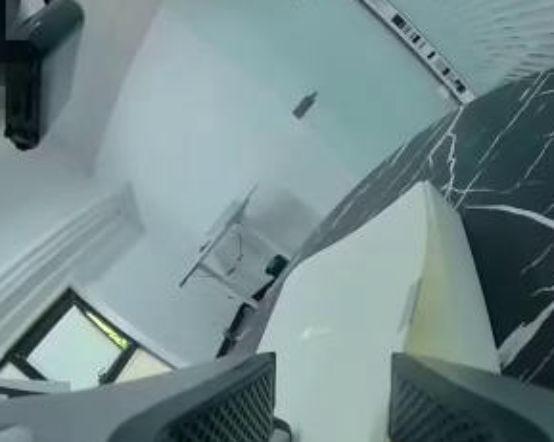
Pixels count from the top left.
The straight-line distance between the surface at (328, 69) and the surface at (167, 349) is 3.03 meters.
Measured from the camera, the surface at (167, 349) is 2.92 meters away.
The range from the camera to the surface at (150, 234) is 3.43 meters.
